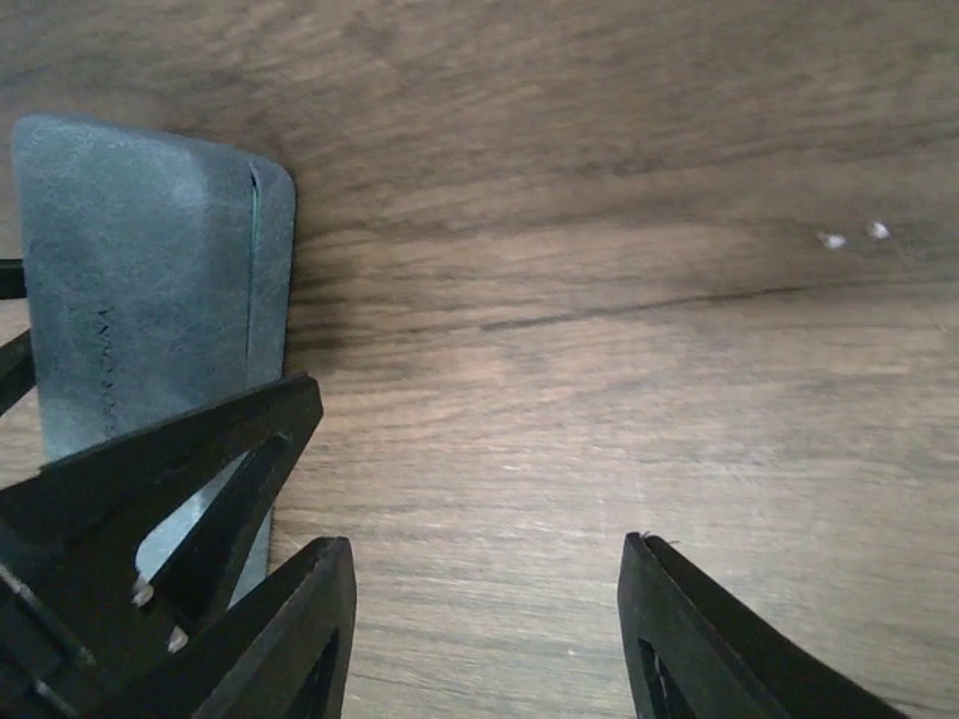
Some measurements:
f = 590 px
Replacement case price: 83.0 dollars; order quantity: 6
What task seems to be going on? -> A robot seems to be handling or reaching for a blue-grey case on a wooden surface.
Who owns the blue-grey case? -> Can't tell from the photo.
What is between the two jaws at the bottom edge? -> Nothing, they're open and empty.
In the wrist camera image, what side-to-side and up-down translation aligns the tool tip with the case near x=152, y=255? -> left 8.4 centimetres, then up 3.3 centimetres
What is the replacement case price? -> The replacement case price is 83.0 dollars.
